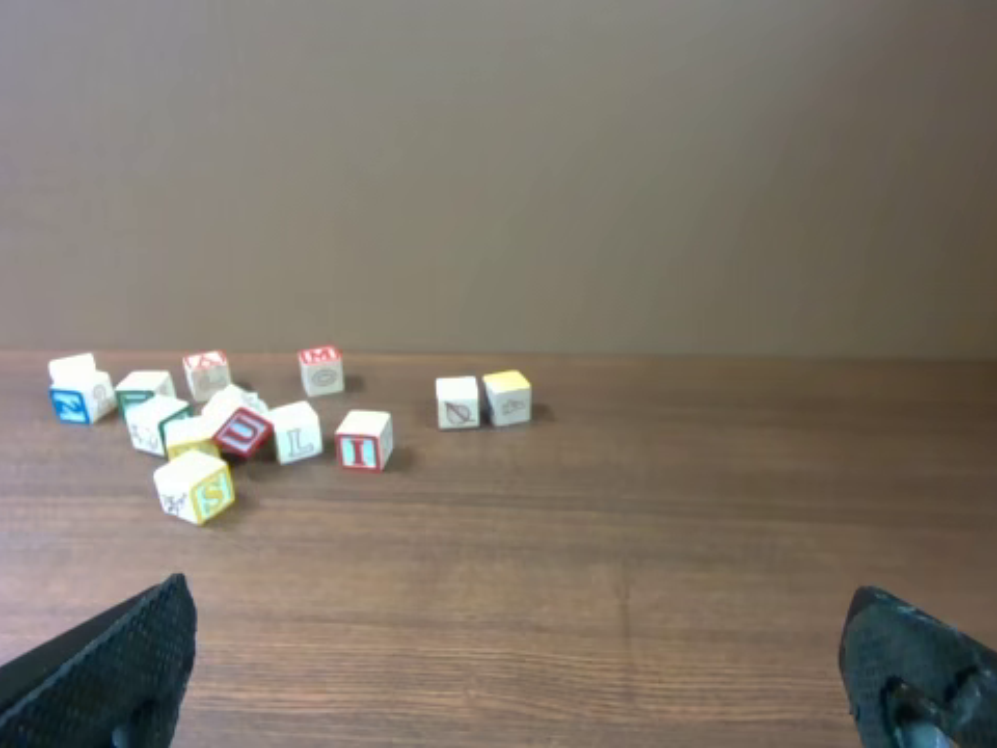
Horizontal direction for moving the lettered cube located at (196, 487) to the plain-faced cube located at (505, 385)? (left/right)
right

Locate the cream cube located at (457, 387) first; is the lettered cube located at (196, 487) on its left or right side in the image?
left

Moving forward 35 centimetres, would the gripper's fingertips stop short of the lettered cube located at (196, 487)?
nope

